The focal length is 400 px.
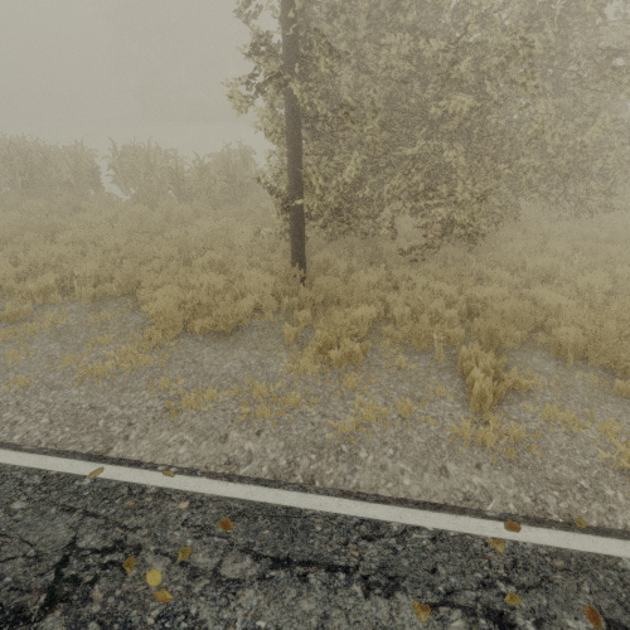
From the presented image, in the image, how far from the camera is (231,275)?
831cm

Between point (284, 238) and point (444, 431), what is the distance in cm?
556

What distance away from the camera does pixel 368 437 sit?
4784mm

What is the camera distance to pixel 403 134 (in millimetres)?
7314

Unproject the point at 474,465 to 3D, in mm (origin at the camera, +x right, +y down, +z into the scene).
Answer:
(1744, 1633, 4401)

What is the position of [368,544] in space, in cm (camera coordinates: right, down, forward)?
(47, 199, 355)

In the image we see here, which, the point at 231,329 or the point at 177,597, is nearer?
the point at 177,597

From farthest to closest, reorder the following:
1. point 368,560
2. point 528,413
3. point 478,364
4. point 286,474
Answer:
point 478,364 → point 528,413 → point 286,474 → point 368,560

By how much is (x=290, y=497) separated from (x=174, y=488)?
3.82ft

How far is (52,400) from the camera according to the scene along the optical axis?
5.49 m

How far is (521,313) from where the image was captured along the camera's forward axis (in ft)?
21.2

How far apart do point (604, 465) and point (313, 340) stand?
3.78 metres

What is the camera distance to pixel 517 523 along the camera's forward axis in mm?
3673

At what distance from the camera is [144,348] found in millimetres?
6280

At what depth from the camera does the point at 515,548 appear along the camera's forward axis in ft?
11.5

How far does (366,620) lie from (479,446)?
2310 millimetres

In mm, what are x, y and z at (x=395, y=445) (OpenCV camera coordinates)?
(932, 1497, 4676)

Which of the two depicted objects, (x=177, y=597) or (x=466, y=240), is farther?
(x=466, y=240)

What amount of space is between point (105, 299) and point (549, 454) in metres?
7.87

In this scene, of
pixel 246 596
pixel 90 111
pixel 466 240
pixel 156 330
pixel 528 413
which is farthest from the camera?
pixel 90 111

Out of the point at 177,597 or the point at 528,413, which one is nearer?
the point at 177,597
